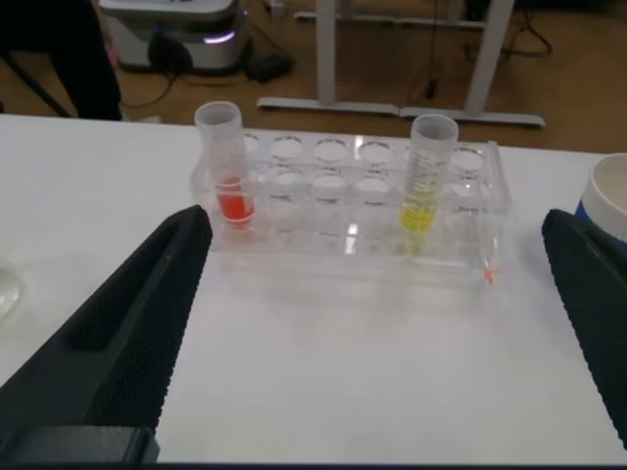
From where the picture was taken, the point at (452, 19) is about 93 in away.
In this image, the depth of the point at (407, 118) is roughly 69 in.
Looking through the camera, the point at (106, 198) is about 17 in away.
